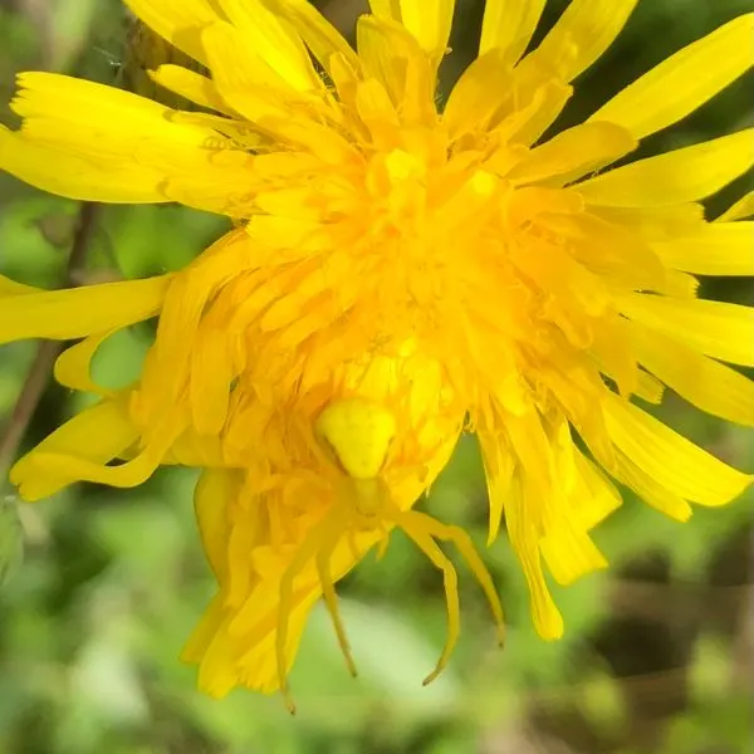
**Please tell me the depth of the yellow crab spider seen at (371, 513) as seen from the camera.**
3.0 in

